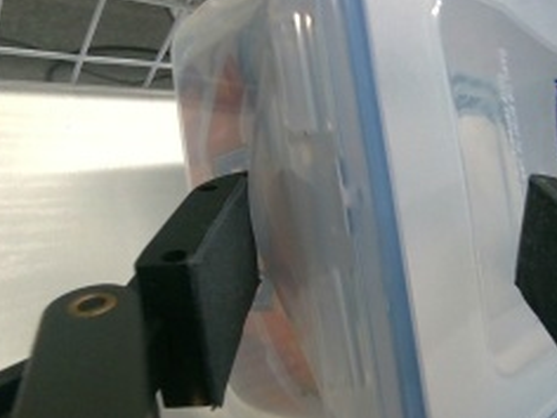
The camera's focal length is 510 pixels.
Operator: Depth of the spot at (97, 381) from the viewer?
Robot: The camera is 6.4 centimetres from the spot at (97, 381).
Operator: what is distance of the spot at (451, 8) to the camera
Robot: Roughly 16.3 centimetres.
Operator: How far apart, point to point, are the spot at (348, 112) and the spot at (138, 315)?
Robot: The distance is about 7.1 centimetres.
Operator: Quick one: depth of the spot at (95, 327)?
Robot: The spot at (95, 327) sits about 7.4 centimetres away.
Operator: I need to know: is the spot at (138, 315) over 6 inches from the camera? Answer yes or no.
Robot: No
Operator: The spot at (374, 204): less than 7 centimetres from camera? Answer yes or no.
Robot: No
